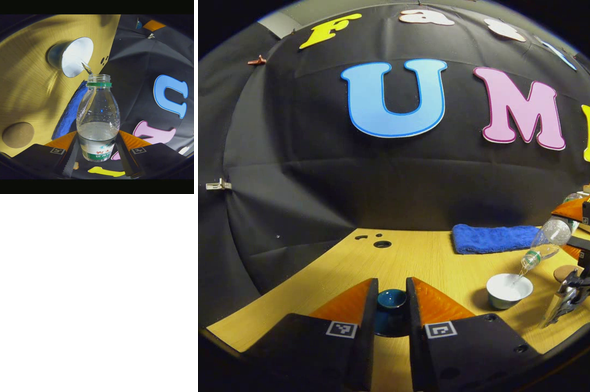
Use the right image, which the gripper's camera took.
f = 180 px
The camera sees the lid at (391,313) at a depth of 10 centimetres.
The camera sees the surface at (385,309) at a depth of 10 centimetres.
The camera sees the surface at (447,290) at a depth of 25 centimetres.
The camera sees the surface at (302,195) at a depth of 58 centimetres.
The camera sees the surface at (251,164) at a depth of 46 centimetres.
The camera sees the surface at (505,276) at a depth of 22 centimetres.
